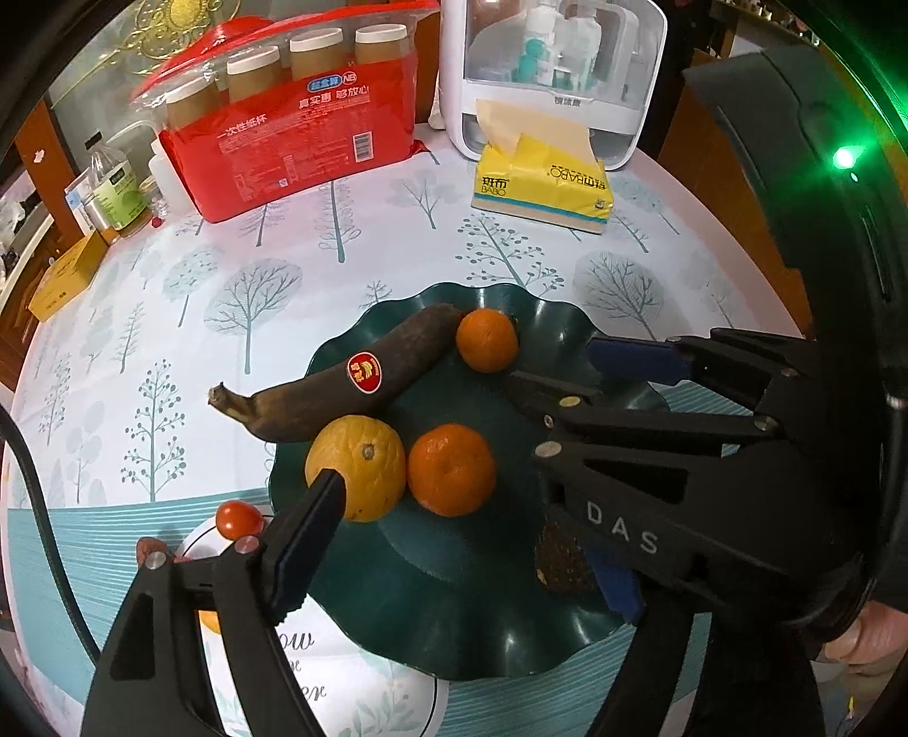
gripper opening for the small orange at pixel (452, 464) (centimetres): 4
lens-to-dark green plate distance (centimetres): 16
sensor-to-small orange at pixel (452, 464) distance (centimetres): 16
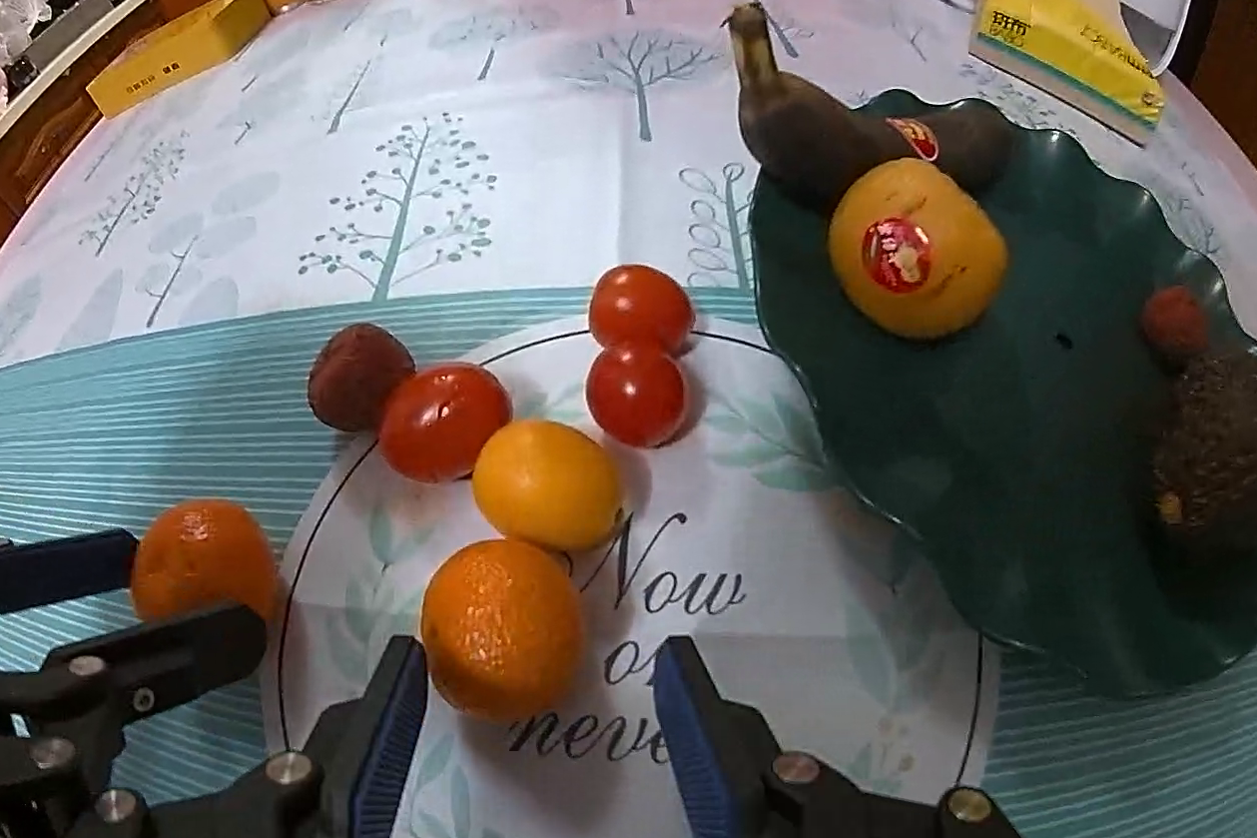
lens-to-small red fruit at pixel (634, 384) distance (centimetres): 15
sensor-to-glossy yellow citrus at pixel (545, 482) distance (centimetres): 14
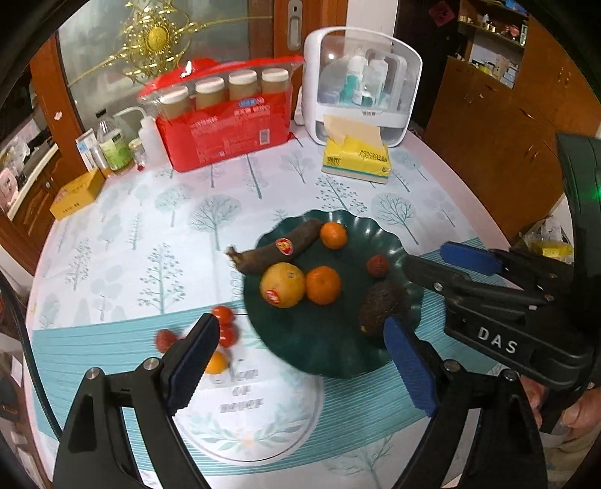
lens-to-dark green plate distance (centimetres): 27
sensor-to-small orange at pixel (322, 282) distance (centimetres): 27
